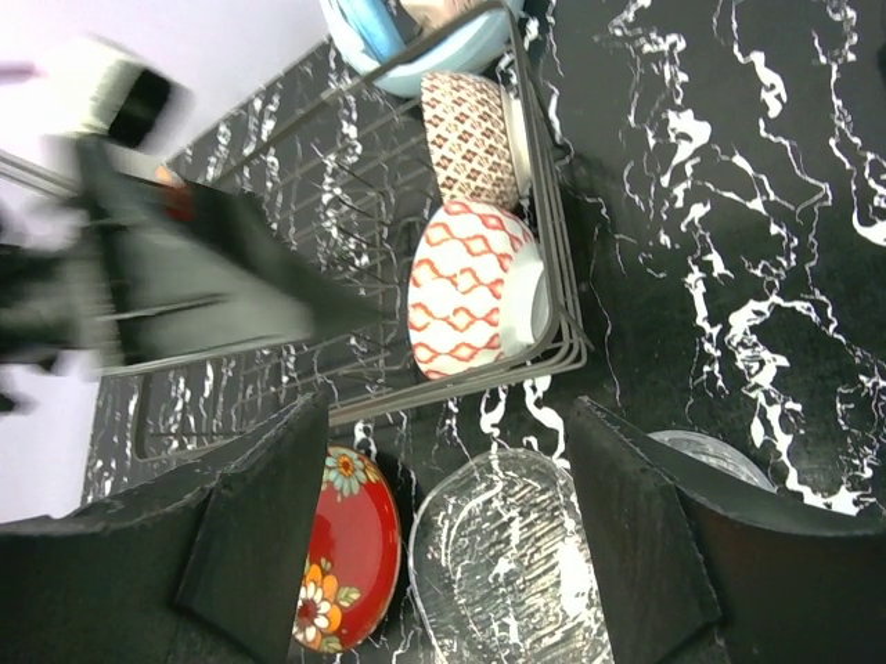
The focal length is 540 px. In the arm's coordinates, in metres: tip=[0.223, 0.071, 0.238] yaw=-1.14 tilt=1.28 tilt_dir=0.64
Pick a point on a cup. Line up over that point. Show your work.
Cup: pixel (478, 284)
Spot straight below the gripper: (669, 473)
Error right in the image ~ -0.052 m
Error up in the image ~ 0.091 m
Image right, in the arm's axes = (cos(yaw), sin(yaw)) = (cos(-1.14), sin(-1.14)) = (0.418, -0.909)
Image up, in the arm's axes = (-sin(yaw), cos(yaw)) = (0.909, 0.418)
Move = error right * image right + error up * image up = -0.052 * (0.418, -0.909) + 0.091 * (0.909, 0.418) = (0.061, 0.085) m
New position = tip + move = (0.223, 0.071) + (0.061, 0.085) = (0.284, 0.156) m
Length of the move = sqrt(0.061**2 + 0.085**2) = 0.105 m
Lined up before the move (within 0.02 m)? 0.105 >= 0.02, so no
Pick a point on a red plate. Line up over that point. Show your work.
Red plate: pixel (352, 566)
Spot straight below the gripper: (669, 473)
Error right in the image ~ -0.252 m
Error up in the image ~ -0.057 m
Image right, in the arm's axes = (cos(yaw), sin(yaw)) = (cos(-1.14), sin(-1.14)) = (0.418, -0.909)
Image up, in the arm's axes = (-sin(yaw), cos(yaw)) = (0.909, 0.418)
Move = error right * image right + error up * image up = -0.252 * (0.418, -0.909) + (-0.057) * (0.909, 0.418) = (-0.157, 0.205) m
New position = tip + move = (0.223, 0.071) + (-0.157, 0.205) = (0.066, 0.276) m
Length of the move = sqrt((-0.157)**2 + 0.205**2) = 0.258 m
Lined up before the move (within 0.02 m)? 0.258 >= 0.02, so no
